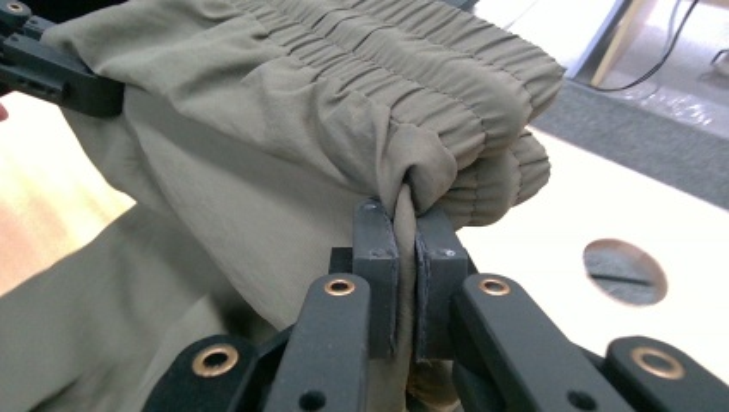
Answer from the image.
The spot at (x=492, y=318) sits 62 mm from the camera.
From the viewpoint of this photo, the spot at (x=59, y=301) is 224 mm away.
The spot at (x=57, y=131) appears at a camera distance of 350 mm.
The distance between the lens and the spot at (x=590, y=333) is 212 mm.
